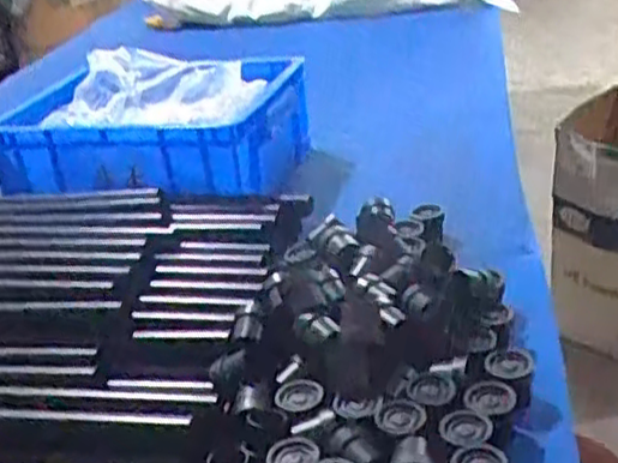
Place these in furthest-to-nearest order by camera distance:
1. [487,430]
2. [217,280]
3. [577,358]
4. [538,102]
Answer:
[538,102] > [577,358] > [217,280] > [487,430]

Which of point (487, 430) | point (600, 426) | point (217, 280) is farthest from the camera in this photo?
point (600, 426)

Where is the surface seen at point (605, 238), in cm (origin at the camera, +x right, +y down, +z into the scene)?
(50.7, 1.1, 146.3)

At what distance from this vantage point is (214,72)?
1000 mm

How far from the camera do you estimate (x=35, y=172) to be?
955mm

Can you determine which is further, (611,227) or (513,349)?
(611,227)

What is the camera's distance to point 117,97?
100.4 cm

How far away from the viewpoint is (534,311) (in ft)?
2.337

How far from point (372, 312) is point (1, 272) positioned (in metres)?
0.367

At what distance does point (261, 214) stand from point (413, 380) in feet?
0.935

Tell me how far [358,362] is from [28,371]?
262 millimetres

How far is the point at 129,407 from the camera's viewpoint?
2.053 feet

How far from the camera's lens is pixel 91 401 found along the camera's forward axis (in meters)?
0.635

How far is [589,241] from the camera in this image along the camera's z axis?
148.5 centimetres

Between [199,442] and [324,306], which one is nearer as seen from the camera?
[199,442]

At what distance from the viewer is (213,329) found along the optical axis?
683 mm

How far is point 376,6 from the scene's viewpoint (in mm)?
1434

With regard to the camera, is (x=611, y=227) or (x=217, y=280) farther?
(x=611, y=227)

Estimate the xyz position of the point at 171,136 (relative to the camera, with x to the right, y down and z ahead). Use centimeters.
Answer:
(-14.2, -9.8, 88.3)

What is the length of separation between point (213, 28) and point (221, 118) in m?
0.654

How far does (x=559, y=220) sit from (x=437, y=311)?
2.935 ft

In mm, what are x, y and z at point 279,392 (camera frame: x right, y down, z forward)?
(-22, 119, 629)

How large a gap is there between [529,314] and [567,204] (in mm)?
780
